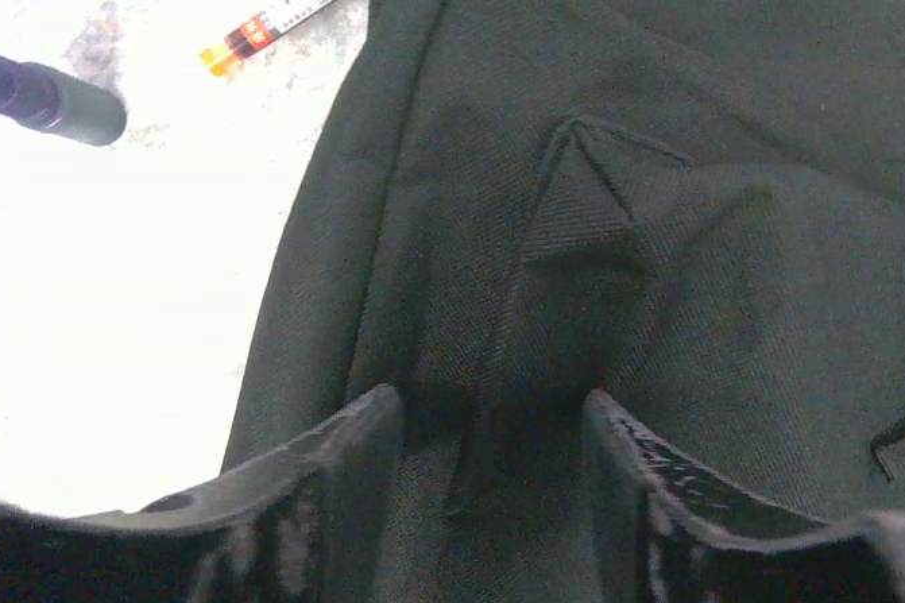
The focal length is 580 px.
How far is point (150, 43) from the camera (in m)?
0.206
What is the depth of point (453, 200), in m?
0.167
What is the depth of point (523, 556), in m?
0.163
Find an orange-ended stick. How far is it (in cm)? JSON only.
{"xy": [259, 29], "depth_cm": 20.6}
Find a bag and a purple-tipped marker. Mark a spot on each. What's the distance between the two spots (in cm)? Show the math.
Bag: pixel (753, 270), depth ≈ 17.5 cm
Purple-tipped marker: pixel (38, 103), depth ≈ 17.3 cm
Offset in the image plane ≈ 22.1 cm
Depth offset = 17.5 - 17.3 = 0.2 cm
Straight-line distance = √(offset in the image plane² + depth offset²) = √(22.1² + 0.2²) = 22.1 cm
